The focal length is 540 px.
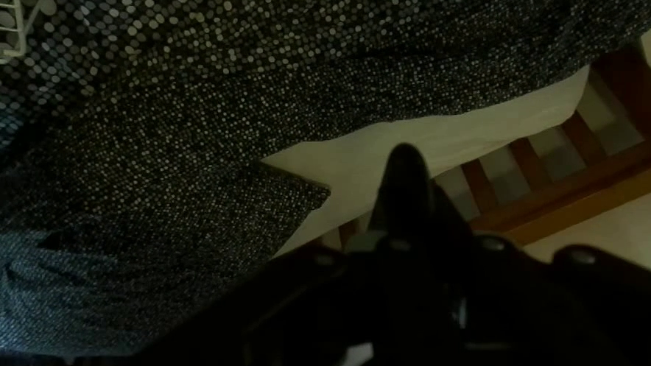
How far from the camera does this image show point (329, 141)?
0.91 metres

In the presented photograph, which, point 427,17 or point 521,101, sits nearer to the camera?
point 427,17

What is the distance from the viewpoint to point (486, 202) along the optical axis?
39.93 inches

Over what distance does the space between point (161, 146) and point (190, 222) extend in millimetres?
162

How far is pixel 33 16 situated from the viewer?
0.63 metres

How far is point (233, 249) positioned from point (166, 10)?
0.42 meters

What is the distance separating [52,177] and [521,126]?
0.74 metres

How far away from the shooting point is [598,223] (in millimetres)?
1005

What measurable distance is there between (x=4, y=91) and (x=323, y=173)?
1.686 feet

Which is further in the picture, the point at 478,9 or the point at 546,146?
the point at 546,146

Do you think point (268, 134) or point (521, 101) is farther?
point (521, 101)

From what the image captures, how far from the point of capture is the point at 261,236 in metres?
0.95

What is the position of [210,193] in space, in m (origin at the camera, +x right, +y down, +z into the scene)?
(-0.173, 0.015, 0.813)

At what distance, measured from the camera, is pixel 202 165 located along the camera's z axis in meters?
0.75

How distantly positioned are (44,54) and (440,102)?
557 mm

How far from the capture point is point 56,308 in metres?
0.94

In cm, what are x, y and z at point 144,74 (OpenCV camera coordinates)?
(-25.1, -15.2, 73.9)

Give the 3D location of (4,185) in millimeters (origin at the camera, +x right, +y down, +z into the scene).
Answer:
(-473, 3, 785)

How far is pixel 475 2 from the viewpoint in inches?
28.72

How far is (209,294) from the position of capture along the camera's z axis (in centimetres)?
100.4

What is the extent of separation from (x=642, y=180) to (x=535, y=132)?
179mm
